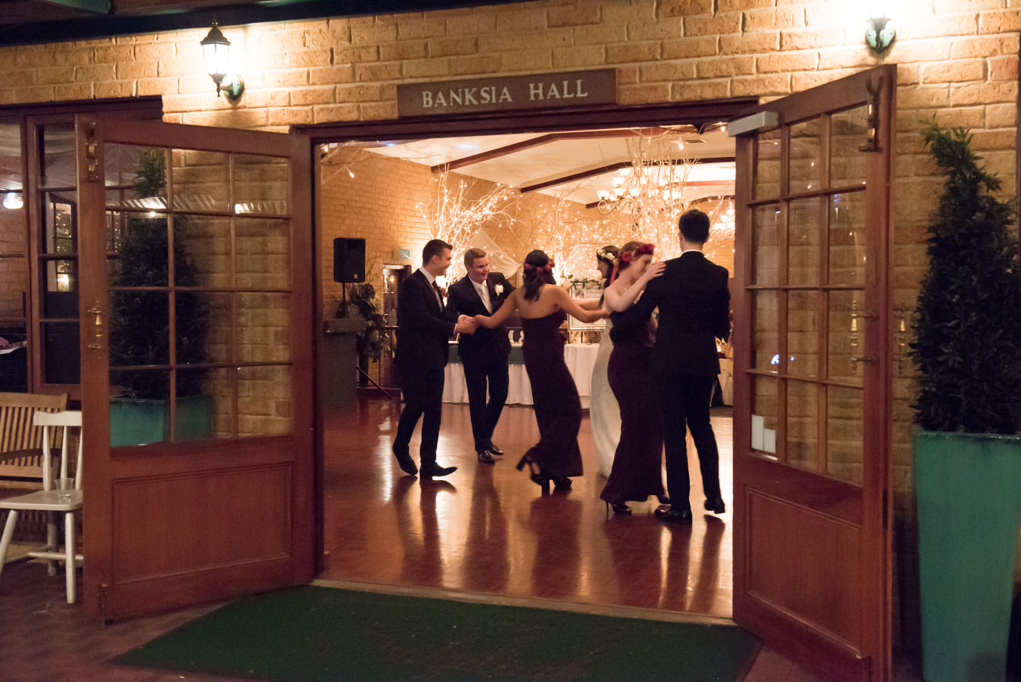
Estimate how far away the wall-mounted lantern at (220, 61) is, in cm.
441.8
